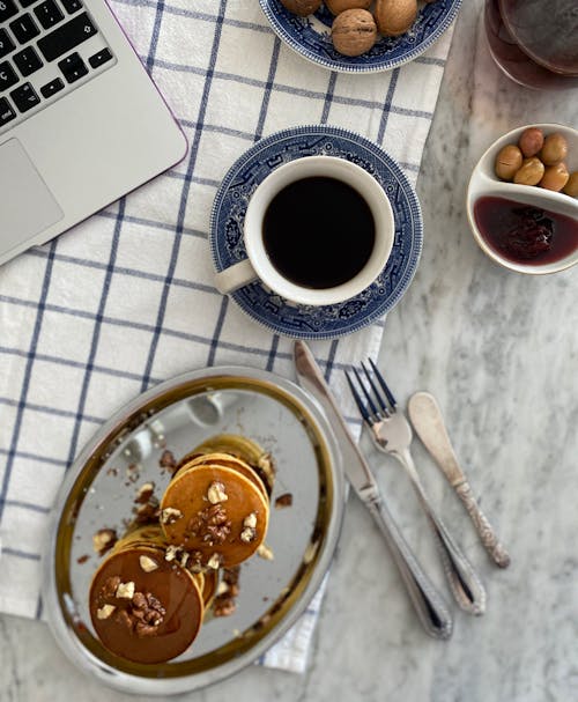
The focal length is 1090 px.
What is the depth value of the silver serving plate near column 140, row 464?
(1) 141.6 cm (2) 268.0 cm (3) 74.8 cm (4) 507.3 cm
3
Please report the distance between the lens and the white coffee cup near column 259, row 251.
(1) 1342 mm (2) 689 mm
2
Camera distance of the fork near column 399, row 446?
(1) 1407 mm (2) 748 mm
2
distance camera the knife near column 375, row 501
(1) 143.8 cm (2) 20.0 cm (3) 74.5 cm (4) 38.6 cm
3
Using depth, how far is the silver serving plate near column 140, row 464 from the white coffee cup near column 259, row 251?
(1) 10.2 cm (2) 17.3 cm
2
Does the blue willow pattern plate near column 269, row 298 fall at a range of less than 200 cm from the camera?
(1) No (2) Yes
2
